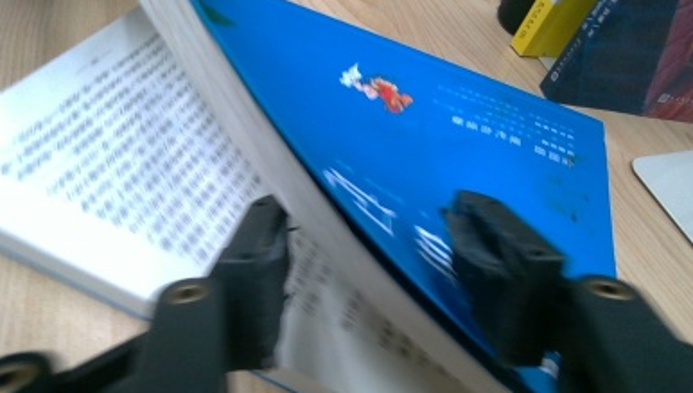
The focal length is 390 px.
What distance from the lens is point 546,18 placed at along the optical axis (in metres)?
0.246

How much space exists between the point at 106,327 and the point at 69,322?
13 mm

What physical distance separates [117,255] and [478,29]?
0.269m

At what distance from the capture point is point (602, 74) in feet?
0.762

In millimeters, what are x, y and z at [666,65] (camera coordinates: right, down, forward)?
(186, -76, 229)

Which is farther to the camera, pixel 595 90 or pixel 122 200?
pixel 595 90

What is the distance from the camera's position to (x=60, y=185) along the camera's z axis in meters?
0.141

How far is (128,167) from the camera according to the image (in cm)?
15.2

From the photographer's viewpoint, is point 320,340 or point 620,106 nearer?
point 320,340

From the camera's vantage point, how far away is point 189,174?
0.517 ft

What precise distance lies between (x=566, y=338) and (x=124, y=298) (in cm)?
13.3

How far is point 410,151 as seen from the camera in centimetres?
16.3

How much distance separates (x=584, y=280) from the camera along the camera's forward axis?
0.226 feet

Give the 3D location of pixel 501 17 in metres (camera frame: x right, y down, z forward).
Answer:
(0.115, -0.133, 0.289)

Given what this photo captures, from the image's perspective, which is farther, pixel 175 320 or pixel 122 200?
pixel 122 200

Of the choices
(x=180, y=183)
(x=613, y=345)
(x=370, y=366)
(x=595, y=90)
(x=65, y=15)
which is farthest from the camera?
(x=595, y=90)

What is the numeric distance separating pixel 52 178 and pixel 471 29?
0.878 ft

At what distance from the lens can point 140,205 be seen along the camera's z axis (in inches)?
5.75

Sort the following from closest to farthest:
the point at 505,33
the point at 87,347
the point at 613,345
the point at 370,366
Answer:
the point at 613,345
the point at 370,366
the point at 87,347
the point at 505,33

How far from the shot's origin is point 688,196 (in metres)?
0.218

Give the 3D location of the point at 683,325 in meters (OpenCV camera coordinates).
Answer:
(0.148, 0.057, 0.174)

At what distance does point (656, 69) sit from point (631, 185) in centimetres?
7.3

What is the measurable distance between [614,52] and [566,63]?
2.4cm
